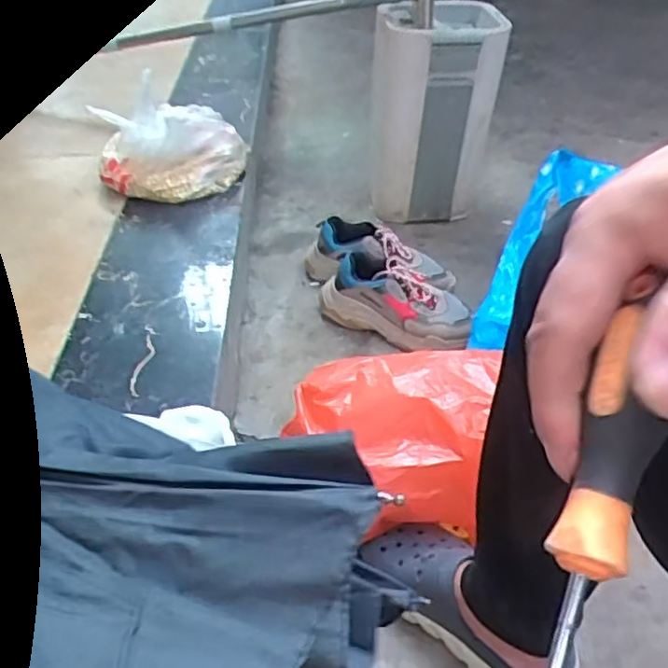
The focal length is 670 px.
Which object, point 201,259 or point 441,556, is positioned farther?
point 201,259

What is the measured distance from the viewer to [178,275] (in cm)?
107.5

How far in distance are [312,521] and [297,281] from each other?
1213 millimetres

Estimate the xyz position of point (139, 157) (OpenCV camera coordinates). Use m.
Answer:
(-0.393, -0.357, 1.359)

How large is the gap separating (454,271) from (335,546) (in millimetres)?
1169

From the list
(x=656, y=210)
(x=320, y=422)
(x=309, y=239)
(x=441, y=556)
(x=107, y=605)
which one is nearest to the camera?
(x=107, y=605)

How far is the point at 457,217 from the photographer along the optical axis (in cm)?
155.3

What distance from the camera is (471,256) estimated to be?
4.522 ft

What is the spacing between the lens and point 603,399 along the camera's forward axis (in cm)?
20.5

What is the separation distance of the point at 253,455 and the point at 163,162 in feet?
4.147

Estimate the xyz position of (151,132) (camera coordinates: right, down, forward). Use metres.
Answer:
(-0.368, -0.408, 1.356)

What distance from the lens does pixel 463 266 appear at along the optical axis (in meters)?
1.334

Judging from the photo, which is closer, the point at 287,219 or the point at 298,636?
the point at 298,636

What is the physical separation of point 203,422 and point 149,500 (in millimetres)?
450

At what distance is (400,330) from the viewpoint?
1152 millimetres

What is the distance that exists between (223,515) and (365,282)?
99.9 centimetres

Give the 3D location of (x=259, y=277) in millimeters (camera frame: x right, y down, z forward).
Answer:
(-153, -117, 1387)

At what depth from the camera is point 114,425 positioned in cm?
28.8

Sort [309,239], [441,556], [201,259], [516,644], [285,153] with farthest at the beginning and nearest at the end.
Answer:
[285,153] → [309,239] → [201,259] → [441,556] → [516,644]

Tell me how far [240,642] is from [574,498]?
0.104 m

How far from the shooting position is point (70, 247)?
3.954ft

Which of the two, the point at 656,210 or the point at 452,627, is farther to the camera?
the point at 452,627

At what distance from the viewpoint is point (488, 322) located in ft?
3.302
